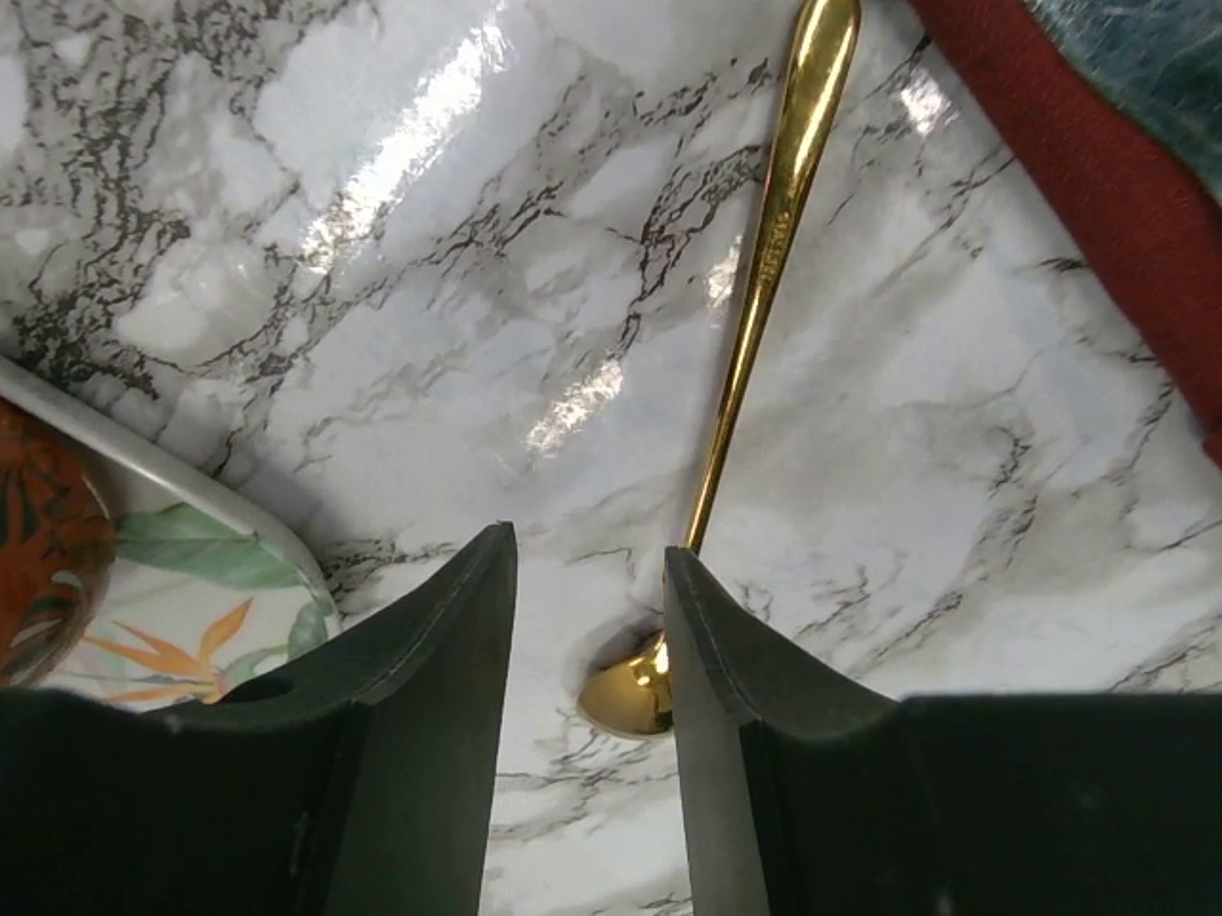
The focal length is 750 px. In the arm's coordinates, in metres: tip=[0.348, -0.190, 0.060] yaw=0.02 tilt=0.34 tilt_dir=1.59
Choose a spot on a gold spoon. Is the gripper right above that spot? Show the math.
Gold spoon: pixel (625, 697)
Going straight down, the gripper lands at: (590, 456)
Gap right in the image ≈ 0.008 m
Gap up in the image ≈ -0.080 m
Image right, in the arm's axes = (cos(yaw), sin(yaw)) = (cos(0.02), sin(0.02)) = (1.000, 0.020)
Image up, in the arm's axes = (-sin(yaw), cos(yaw)) = (-0.020, 1.000)
Move = gap right × image right + gap up × image up = 0.008 × (1.000, 0.020) + (-0.080) × (-0.020, 1.000) = (0.010, -0.080) m
Target = tip + move = (0.348, -0.190) + (0.010, -0.080) = (0.358, -0.270) m
Distance to move = √(0.010² + (-0.080)²) = 0.081 m
Lined up (within 0.02 m)? 0.081 ≥ 0.02, so no
